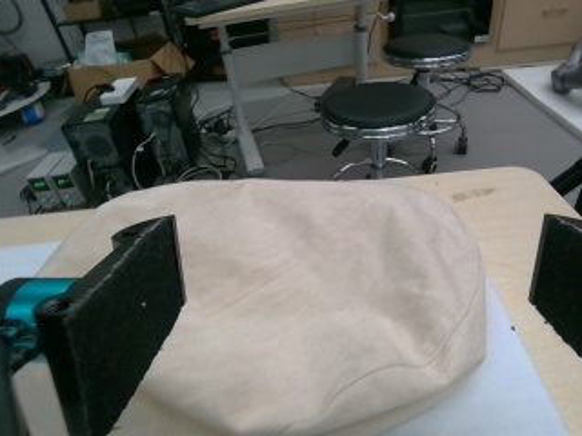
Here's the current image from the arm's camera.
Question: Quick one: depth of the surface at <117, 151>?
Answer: ~1.456 meters

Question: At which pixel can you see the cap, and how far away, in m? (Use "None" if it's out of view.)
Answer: <293, 280>, 0.230 meters

